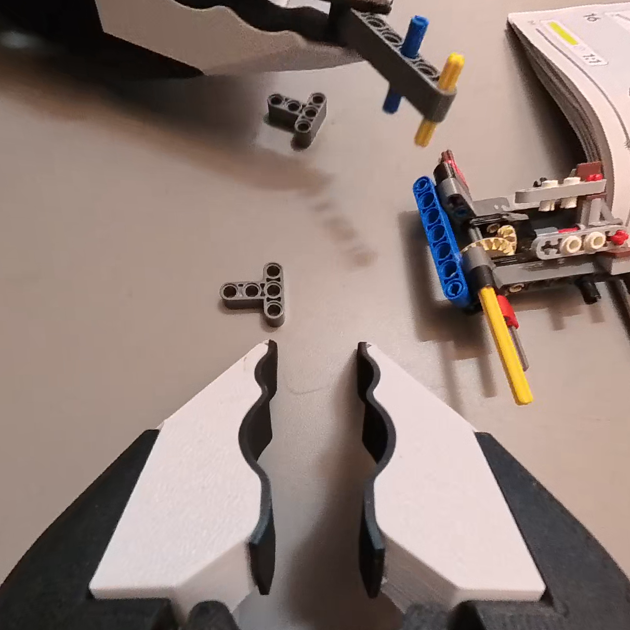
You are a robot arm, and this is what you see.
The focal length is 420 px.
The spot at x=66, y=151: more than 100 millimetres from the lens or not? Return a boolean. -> True
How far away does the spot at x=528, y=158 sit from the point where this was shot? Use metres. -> Roughly 0.195 metres
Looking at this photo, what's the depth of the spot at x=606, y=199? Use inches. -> Roughly 6.7 inches
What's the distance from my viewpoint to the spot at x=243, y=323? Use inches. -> Roughly 6.3 inches
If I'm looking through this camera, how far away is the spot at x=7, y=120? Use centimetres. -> Roughly 20.0 centimetres
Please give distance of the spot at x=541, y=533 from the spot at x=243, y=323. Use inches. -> Roughly 4.7 inches
